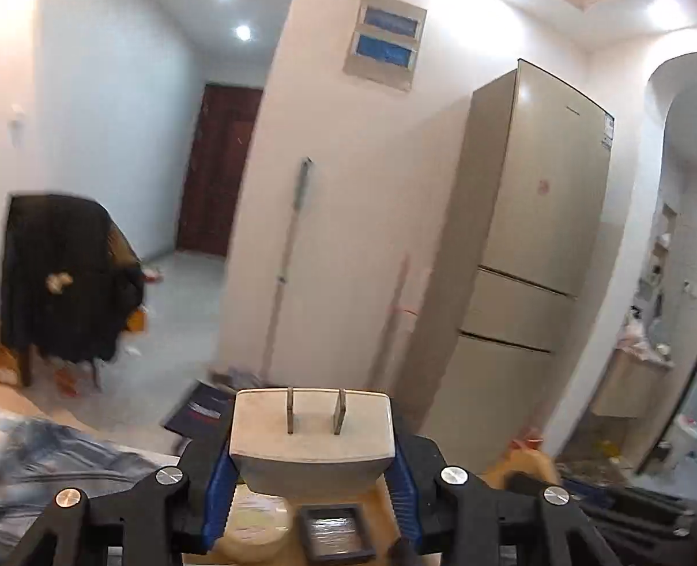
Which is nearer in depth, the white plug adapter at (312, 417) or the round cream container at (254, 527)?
the white plug adapter
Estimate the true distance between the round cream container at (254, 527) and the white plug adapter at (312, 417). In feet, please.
0.8 feet
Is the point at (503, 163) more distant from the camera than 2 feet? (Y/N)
Y
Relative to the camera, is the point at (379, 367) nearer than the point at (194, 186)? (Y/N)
Y
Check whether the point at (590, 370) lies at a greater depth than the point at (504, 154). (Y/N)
Y
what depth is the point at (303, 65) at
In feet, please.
4.6 feet
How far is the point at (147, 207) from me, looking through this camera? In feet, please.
10.0 feet
